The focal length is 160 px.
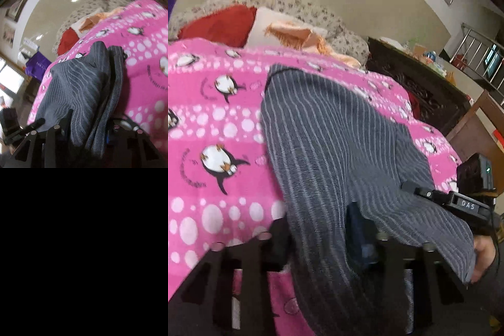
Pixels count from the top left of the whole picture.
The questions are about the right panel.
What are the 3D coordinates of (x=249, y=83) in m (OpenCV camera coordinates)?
(-0.132, -0.133, 0.196)

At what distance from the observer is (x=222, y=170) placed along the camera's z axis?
0.401 ft

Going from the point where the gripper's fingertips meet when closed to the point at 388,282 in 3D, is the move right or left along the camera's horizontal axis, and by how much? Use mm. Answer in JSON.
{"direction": "right", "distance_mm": 33}

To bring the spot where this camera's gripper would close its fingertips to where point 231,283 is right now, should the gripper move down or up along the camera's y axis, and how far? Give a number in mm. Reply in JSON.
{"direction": "down", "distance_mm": 23}

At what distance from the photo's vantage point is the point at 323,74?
0.309 m

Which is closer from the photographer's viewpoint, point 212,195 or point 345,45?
point 212,195

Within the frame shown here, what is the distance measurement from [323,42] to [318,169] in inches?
29.01

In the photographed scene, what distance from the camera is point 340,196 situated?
0.120 m

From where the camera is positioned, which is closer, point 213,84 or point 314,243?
point 314,243

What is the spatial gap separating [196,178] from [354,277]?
5.97 inches

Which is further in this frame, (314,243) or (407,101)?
(407,101)

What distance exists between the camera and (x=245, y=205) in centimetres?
11.6

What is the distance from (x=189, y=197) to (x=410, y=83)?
112.1 centimetres

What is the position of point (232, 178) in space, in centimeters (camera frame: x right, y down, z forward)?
(-9.3, 1.0, 12.3)

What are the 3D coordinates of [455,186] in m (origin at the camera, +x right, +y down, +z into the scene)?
(0.318, 0.048, 0.332)

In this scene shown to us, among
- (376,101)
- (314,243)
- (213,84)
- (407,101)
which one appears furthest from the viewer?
(407,101)

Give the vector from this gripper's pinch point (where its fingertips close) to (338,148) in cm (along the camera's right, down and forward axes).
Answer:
(1.4, -5.3, 1.6)

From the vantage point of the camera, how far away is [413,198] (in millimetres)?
181

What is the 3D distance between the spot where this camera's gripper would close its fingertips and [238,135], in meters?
0.127

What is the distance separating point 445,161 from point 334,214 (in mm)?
422

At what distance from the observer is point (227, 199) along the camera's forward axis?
4.31 inches

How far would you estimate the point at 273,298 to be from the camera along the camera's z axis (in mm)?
81

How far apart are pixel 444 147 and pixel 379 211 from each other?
42.6 centimetres

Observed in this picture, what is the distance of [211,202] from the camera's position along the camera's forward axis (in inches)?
3.93

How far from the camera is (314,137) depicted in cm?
13.7

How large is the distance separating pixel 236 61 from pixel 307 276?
30.9 centimetres

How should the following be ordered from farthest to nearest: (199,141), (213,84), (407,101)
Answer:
(407,101) > (213,84) > (199,141)
